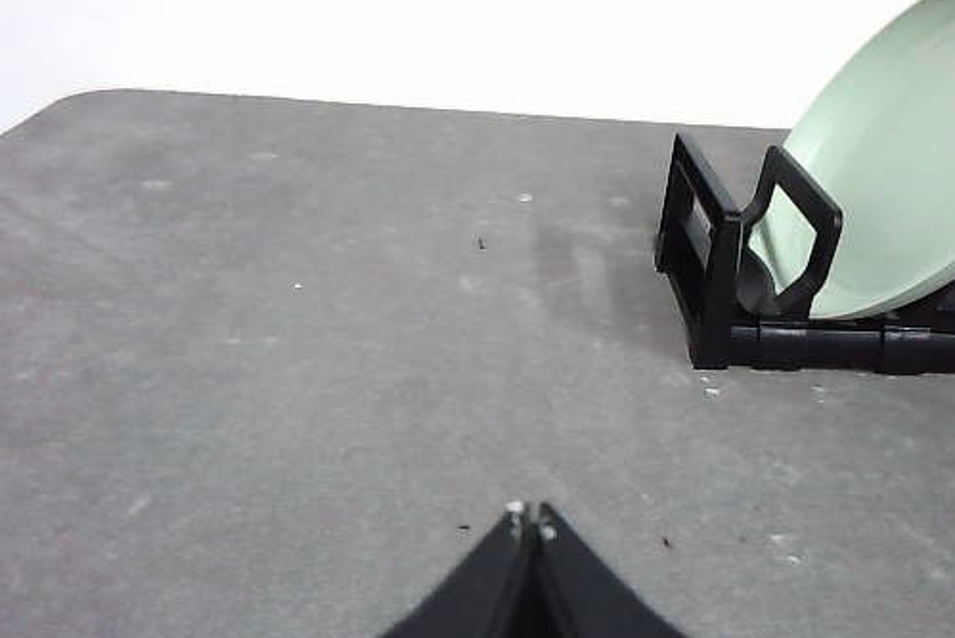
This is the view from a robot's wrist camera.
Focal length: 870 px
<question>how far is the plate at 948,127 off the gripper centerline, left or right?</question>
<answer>Right: 20.7 centimeters.</answer>
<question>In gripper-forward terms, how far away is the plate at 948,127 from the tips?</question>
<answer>33.2 centimeters.</answer>
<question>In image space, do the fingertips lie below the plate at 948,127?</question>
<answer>Yes.</answer>
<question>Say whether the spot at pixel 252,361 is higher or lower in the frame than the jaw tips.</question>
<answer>Higher.</answer>
